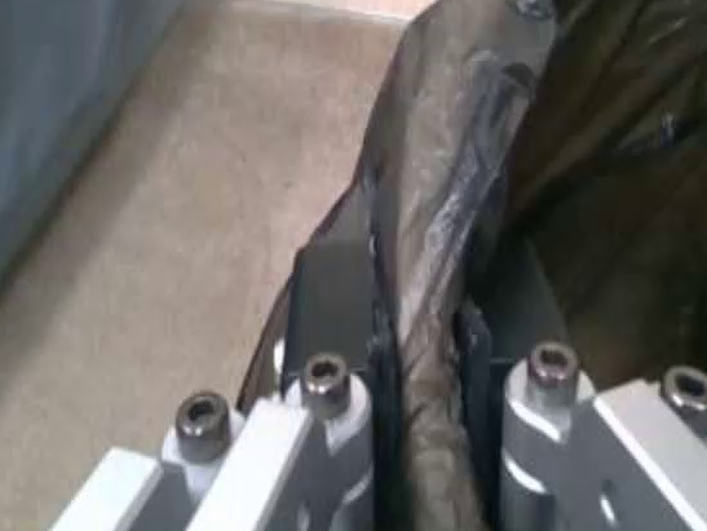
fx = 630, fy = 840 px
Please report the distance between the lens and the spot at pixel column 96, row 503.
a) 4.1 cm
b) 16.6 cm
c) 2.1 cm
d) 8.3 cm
d
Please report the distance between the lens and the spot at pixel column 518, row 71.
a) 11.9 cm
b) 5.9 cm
a
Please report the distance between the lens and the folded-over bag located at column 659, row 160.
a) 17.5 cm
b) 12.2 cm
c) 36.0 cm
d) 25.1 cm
a
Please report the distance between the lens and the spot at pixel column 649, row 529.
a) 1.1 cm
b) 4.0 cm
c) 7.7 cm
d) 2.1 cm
c
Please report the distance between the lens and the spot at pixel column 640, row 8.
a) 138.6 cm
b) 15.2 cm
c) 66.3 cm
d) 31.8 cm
b
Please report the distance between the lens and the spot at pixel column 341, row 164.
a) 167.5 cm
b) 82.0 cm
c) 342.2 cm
b
